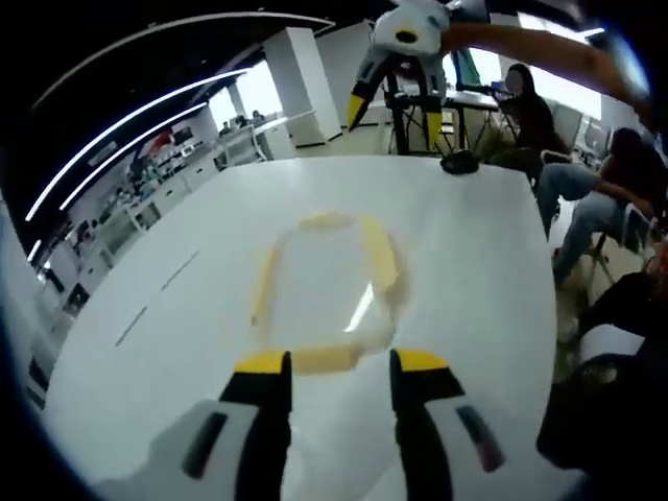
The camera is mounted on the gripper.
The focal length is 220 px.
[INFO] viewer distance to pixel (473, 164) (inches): 14.6
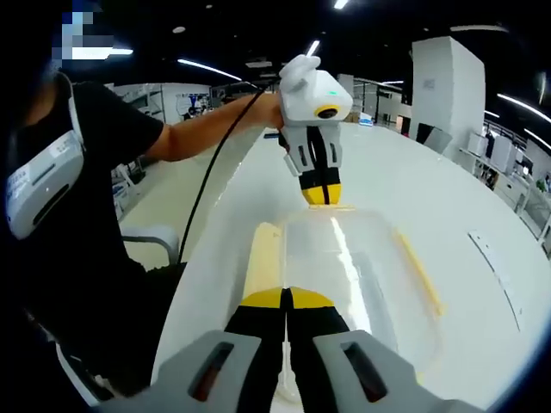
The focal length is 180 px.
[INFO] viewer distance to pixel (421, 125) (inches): 79.7
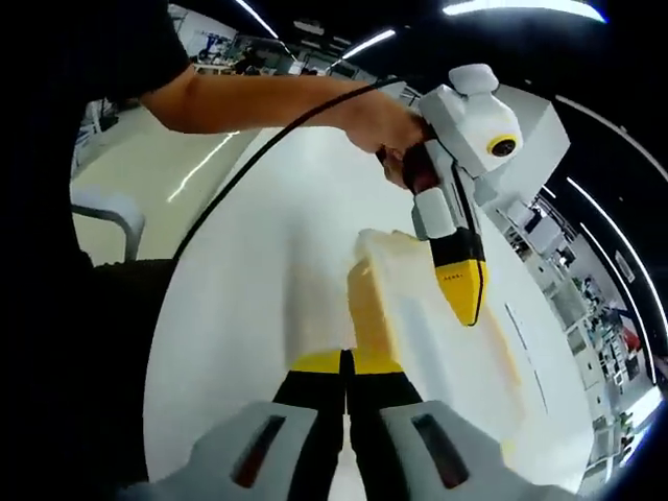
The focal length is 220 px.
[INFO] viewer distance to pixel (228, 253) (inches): 7.7
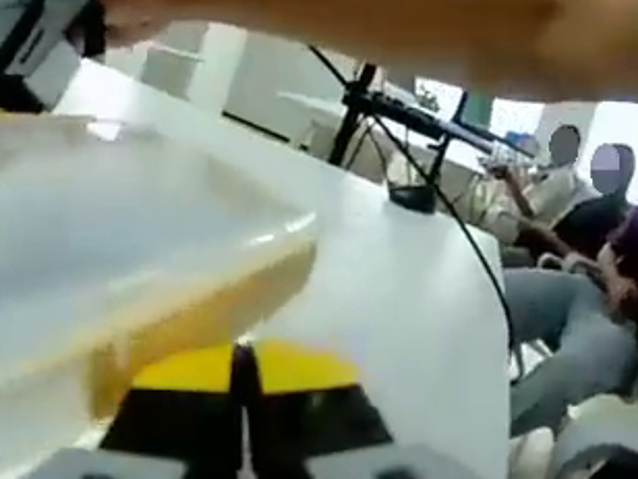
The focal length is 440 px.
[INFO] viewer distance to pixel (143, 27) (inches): 9.8
